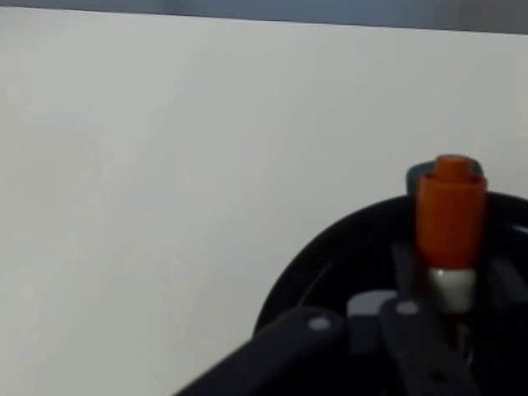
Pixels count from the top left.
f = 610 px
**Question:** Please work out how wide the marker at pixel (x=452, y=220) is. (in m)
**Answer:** 0.017 m

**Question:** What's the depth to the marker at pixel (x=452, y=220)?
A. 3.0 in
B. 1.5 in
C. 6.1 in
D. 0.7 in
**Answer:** C

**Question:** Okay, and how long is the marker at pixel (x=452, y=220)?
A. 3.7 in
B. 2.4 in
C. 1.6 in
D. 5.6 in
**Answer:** C

